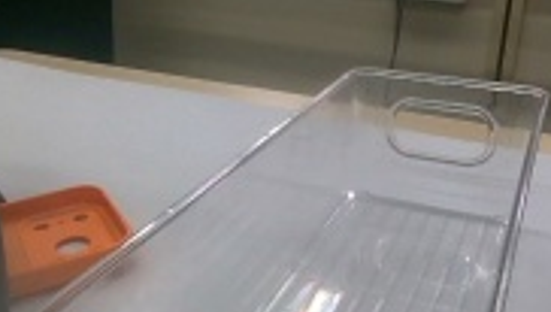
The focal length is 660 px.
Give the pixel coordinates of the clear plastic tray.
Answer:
[334, 268]

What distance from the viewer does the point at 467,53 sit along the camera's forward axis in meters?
1.534

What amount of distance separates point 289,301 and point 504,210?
0.459 feet

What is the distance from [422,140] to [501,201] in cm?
11.6

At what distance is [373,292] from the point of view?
11.33 inches

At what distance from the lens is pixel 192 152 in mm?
439

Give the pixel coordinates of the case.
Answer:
[62,237]

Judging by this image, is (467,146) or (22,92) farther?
(22,92)

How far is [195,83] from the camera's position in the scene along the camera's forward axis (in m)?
0.661

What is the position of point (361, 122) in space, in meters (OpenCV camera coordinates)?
(0.047, -0.018, 0.361)

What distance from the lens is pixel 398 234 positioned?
1.101 ft

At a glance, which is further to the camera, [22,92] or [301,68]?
[301,68]

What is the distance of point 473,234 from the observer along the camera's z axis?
13.24 inches

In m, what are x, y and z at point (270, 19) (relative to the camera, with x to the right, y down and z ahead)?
(-0.012, -0.346, 1.704)

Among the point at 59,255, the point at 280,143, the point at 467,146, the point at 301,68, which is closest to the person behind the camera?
the point at 280,143

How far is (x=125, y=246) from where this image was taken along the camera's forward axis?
0.176 m

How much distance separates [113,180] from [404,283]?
191mm

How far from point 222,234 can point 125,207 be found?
0.151 meters

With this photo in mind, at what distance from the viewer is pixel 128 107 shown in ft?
1.727
